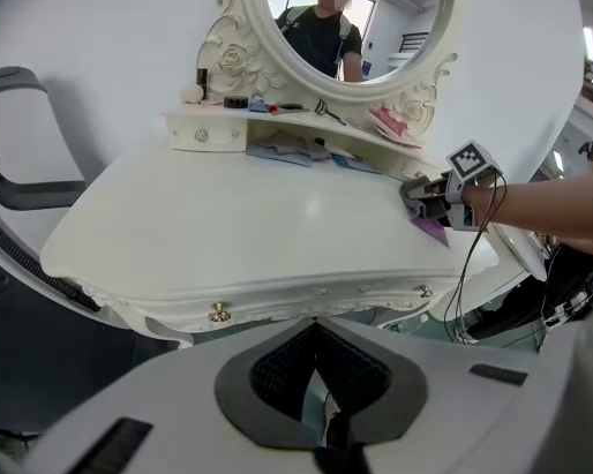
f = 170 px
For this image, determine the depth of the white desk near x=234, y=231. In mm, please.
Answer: approx. 219 mm
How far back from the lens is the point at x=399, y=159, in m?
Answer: approx. 0.393 m
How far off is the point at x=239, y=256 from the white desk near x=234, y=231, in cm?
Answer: approx. 3.9 cm
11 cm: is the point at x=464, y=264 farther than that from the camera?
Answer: yes
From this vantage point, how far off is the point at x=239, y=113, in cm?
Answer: approx. 28.1 cm
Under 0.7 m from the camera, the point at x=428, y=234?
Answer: yes
